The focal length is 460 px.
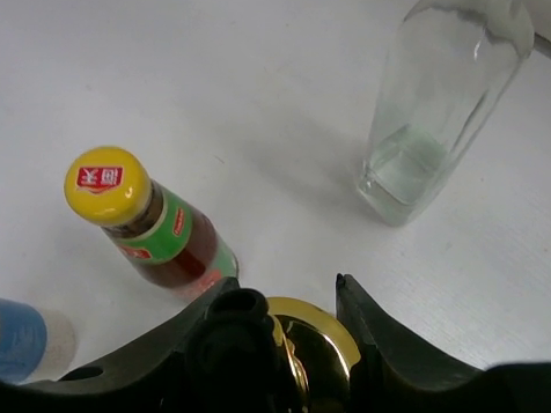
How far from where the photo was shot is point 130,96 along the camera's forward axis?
43.5cm

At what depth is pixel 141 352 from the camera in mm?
88

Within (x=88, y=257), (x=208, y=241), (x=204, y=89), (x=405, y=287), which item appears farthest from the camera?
(x=204, y=89)

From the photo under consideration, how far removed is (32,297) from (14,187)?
10.2 cm

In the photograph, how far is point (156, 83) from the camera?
1.433 feet

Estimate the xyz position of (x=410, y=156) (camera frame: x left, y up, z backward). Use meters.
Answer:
(-0.081, 0.030, -0.271)

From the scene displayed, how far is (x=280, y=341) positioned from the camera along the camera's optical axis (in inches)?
3.49

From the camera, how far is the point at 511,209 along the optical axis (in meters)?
0.365

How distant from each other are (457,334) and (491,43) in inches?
9.00

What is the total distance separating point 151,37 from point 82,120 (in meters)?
0.105

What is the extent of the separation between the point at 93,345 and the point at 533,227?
1.190ft

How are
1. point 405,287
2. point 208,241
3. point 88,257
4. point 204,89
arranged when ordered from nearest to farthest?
point 208,241, point 405,287, point 88,257, point 204,89

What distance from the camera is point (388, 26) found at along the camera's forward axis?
438mm

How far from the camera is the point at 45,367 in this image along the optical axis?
32.8cm

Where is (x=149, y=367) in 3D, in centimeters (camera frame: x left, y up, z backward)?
(2.1, -2.8, -7.8)

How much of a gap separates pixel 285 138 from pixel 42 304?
24.2cm

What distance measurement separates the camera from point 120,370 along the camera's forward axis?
78 mm

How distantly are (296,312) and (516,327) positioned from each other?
11.98 inches

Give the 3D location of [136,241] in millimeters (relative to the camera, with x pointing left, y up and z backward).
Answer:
(65, -16, -217)

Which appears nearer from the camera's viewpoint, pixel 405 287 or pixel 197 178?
pixel 405 287

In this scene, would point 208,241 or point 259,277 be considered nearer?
point 208,241

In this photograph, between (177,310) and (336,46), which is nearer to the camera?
(177,310)

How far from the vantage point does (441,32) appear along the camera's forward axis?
196mm
